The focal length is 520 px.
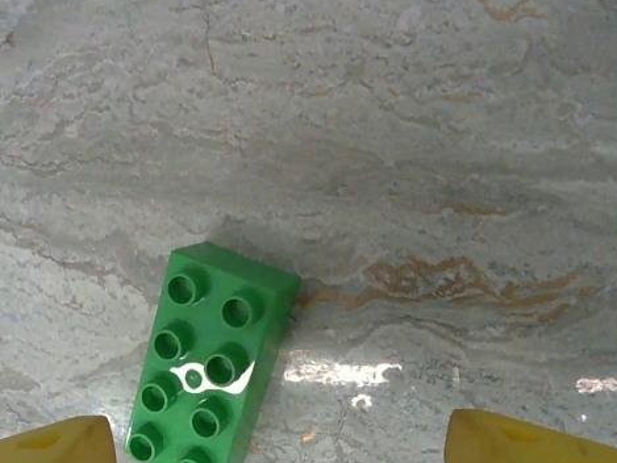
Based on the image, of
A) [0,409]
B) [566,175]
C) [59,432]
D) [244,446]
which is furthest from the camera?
[0,409]

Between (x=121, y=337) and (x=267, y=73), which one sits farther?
(x=121, y=337)

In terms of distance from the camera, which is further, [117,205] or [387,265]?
[117,205]

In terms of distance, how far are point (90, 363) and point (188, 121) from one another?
88 millimetres

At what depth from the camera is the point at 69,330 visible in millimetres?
169

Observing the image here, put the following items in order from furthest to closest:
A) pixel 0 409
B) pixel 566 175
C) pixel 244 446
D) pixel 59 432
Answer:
1. pixel 0 409
2. pixel 244 446
3. pixel 566 175
4. pixel 59 432

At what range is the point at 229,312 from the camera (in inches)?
5.08

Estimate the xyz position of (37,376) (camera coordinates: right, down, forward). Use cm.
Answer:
(-9.7, 5.2, 17.5)

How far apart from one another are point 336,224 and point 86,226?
3.26 inches

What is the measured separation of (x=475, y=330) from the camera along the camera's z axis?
133 millimetres

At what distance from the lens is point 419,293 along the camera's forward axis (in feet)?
0.447

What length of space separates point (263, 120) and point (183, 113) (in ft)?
0.083

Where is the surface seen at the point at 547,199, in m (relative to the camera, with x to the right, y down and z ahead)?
(0.057, -0.008, 0.126)

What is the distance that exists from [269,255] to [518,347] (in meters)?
0.069

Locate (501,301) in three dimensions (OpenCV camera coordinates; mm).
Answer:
(48, 18, 131)

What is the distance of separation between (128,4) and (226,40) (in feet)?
0.114

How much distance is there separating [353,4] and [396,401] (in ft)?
0.347

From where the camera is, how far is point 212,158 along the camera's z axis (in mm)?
148

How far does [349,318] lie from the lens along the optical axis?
14.2 centimetres

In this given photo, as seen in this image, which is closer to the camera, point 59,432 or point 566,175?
point 59,432

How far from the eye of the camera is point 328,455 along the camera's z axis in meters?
0.148

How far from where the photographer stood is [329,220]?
14.1 centimetres

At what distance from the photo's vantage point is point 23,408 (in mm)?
178
